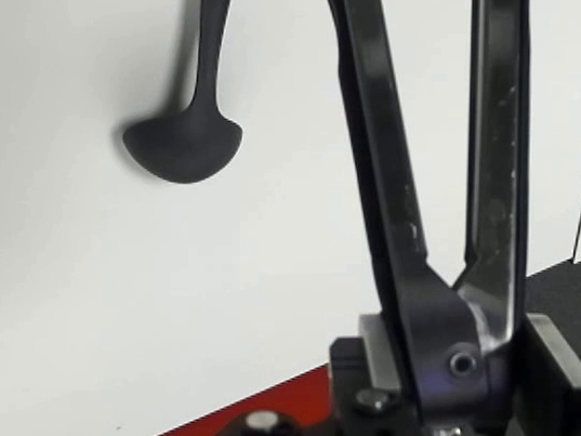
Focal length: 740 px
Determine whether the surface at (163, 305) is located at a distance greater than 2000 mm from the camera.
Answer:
no
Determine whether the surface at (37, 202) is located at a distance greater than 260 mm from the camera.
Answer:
yes
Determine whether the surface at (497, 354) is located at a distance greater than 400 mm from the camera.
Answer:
no
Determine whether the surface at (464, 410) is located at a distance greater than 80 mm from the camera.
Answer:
yes
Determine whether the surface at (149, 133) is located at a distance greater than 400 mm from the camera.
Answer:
yes
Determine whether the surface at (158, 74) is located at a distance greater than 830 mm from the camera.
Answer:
no
